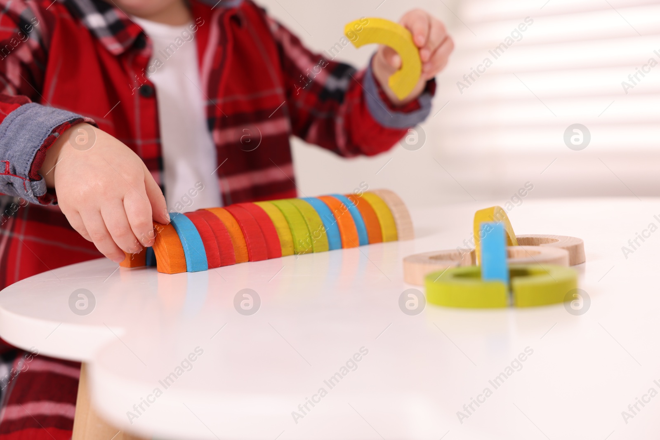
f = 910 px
please estimate depth for the blue denim cuff at [388, 113]
(in cm) 92
Estimate depth: the green wooden ring at [497, 291]. (in cm) 51
Tell me the distance from the viewpoint to the blue wooden arc piece at [190, 243]. (in cm) 65
How distant is the blue denim cuff at [388, 113] from pixel [97, 224]? (in cm) 38
ok so the wooden rainbow stacker toy at [274, 231] and pixel [78, 345], which one is further away from the camera in this shot wooden rainbow stacker toy at [274, 231]
